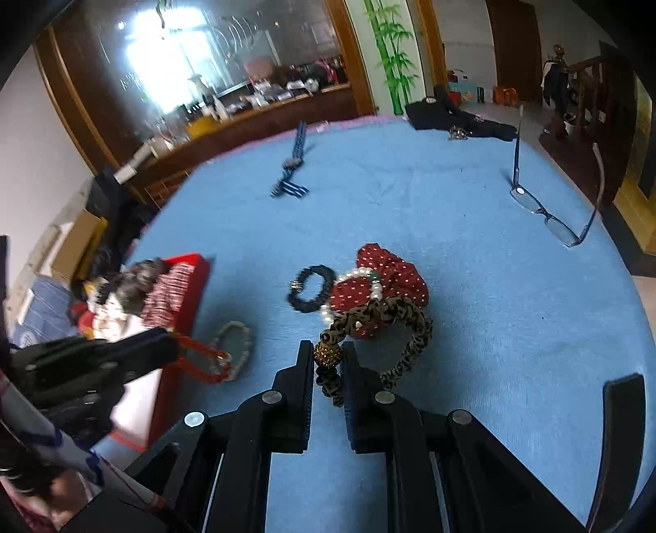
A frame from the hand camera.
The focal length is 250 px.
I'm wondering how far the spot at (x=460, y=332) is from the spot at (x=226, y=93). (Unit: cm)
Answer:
108.2
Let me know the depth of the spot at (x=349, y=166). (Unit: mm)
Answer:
403
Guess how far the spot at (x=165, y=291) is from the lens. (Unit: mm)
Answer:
275
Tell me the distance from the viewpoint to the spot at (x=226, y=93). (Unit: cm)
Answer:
73.1
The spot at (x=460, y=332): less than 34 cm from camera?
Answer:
yes
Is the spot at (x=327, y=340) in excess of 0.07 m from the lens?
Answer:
yes
